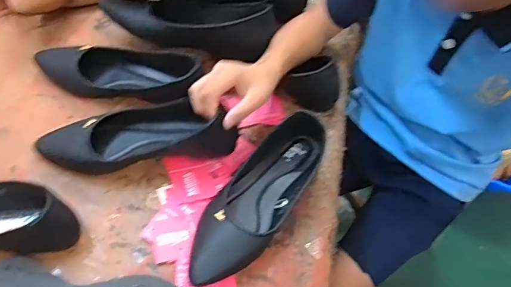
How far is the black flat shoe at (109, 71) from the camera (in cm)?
57.9
